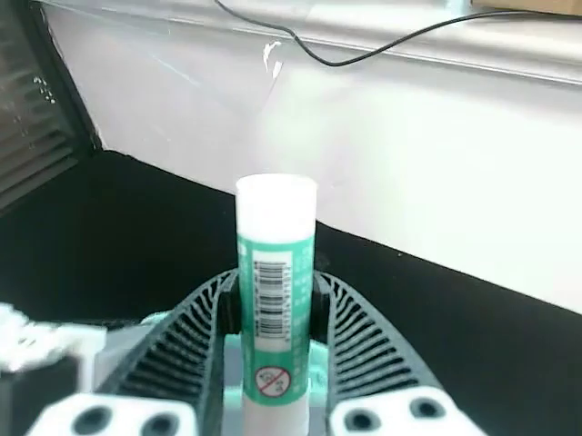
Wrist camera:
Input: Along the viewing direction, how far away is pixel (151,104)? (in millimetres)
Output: 573 mm
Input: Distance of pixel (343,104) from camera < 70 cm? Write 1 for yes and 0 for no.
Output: 1
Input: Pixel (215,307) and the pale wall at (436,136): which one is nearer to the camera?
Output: pixel (215,307)
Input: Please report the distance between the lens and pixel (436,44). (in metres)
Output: 0.314 m
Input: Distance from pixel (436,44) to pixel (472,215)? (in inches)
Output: 7.0 in
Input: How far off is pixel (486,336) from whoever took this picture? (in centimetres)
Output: 41.4 cm
